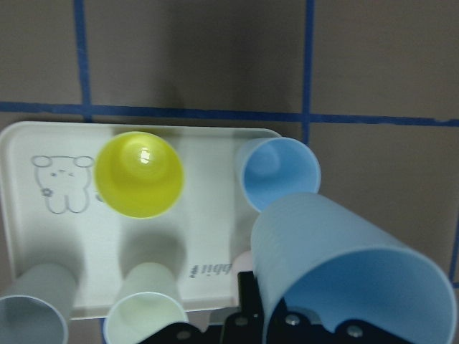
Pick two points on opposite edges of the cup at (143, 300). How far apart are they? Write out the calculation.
Physical size ≈ 6.9 cm
Endpoints: (107, 317), (176, 286)
Size in pixels = sqrt((176 - 107)^2 + (317 - 286)^2) = 76 px
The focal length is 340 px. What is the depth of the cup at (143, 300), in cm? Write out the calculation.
Distance from the camera = focal length * physical size / size in pixels = 340 * 6.9 / 76 = 30.9 cm
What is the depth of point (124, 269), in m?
0.367
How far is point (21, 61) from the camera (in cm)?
30.5
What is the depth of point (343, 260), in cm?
19.6
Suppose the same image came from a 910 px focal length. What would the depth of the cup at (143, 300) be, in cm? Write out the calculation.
Distance from the camera = focal length * physical size / size in pixels = 910 * 6.9 / 76 = 82.6 cm
